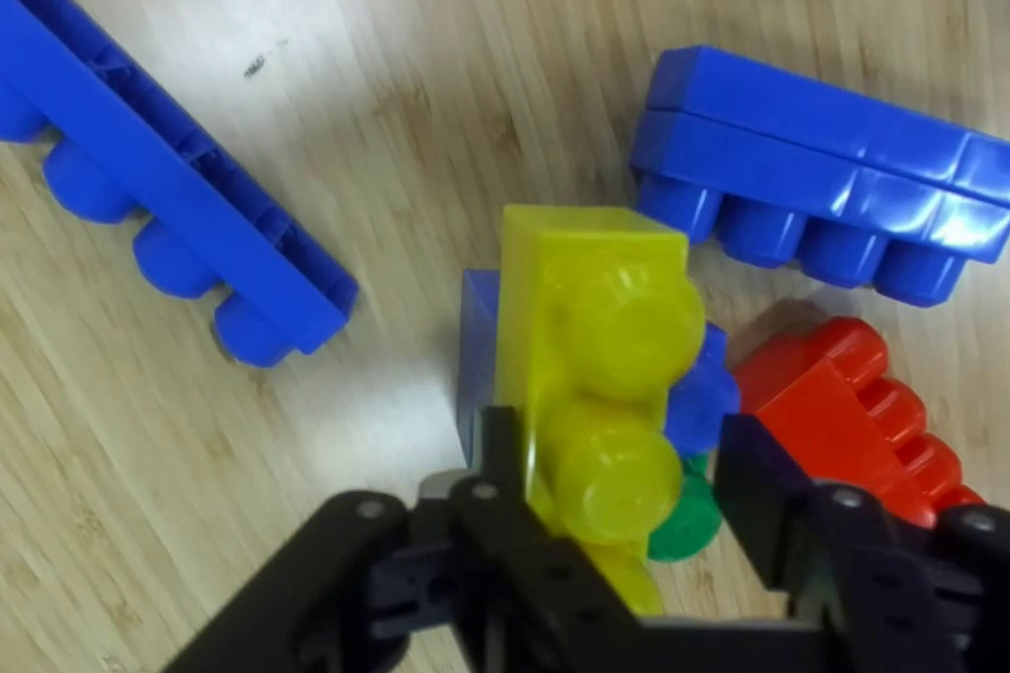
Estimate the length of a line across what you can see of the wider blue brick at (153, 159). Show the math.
Real size ≈ 4.0 cm
Endpoints: (99, 220), (190, 118)
Size in pixels = sqrt((190 - 99)^2 + (220 - 118)^2) = 137 px
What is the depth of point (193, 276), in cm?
21.7
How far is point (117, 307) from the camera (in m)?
0.242
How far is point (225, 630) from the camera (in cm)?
9.0
